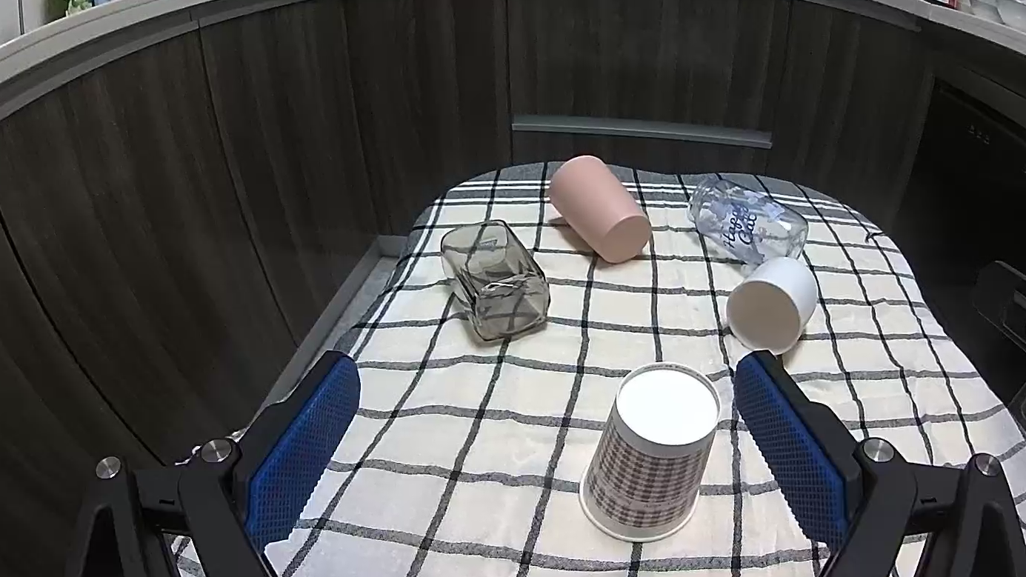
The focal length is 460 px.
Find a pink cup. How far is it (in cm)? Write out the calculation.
Position in the image: (590, 199)
Edges: (562, 165), (637, 254)
Size in pixels = √((637 − 562)² + (254 − 165)²) = 116 px
Actual size ≈ 12.2 cm
Distance = focal length × actual size ÷ size in pixels = 460 × 12.2 ÷ 116 = 48.4 cm
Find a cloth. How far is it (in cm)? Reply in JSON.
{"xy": [442, 553], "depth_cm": 20.2}
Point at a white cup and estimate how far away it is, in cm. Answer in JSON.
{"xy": [767, 309], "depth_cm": 32.4}
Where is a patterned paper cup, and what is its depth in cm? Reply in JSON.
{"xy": [640, 487], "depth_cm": 19.2}
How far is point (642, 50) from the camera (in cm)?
87.9
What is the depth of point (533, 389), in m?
0.316
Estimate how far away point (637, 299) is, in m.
0.405
